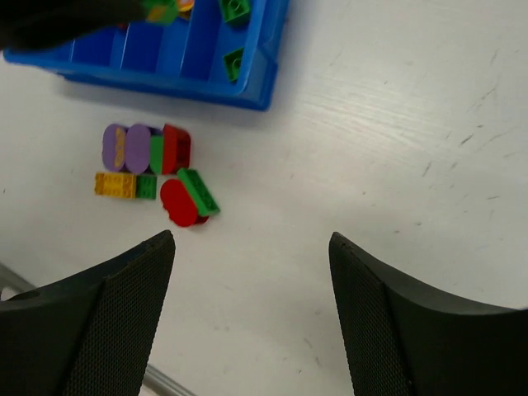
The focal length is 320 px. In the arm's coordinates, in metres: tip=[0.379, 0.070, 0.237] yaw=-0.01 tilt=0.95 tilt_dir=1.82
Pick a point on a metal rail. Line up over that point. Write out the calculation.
Metal rail: pixel (157, 381)
Going straight down, the gripper lands at: (326, 220)
Error right in the picture: about -0.234 m
Error up in the picture: about -0.227 m
Picture right, in the arm's axes = (cos(yaw), sin(yaw)) = (cos(-0.01), sin(-0.01)) = (1.000, -0.010)
Picture up, in the arm's axes = (-sin(yaw), cos(yaw)) = (0.010, 1.000)
Move = error right * picture right + error up * picture up = -0.234 * (1.000, -0.010) + (-0.227) * (0.010, 1.000) = (-0.236, -0.225) m
Target = tip + move = (0.379, 0.070) + (-0.236, -0.225) = (0.143, -0.155) m
Length of the move = sqrt((-0.236)^2 + (-0.225)^2) = 0.326 m
Lined up to begin with (within 0.02 m)? 0.326 >= 0.02, so no
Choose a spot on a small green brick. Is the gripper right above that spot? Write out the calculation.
Small green brick: pixel (204, 201)
Going straight down, the gripper lands at: (326, 220)
Error right in the picture: about -0.143 m
Error up in the picture: about 0.022 m
Picture right, in the arm's axes = (cos(yaw), sin(yaw)) = (cos(-0.01), sin(-0.01)) = (1.000, -0.010)
Picture up, in the arm's axes = (-sin(yaw), cos(yaw)) = (0.010, 1.000)
Move = error right * picture right + error up * picture up = -0.143 * (1.000, -0.010) + 0.022 * (0.010, 1.000) = (-0.143, 0.023) m
Target = tip + move = (0.379, 0.070) + (-0.143, 0.023) = (0.236, 0.093) m
Length of the move = sqrt((-0.143)^2 + 0.023^2) = 0.145 m
Lined up (within 0.02 m)? 0.145 >= 0.02, so no
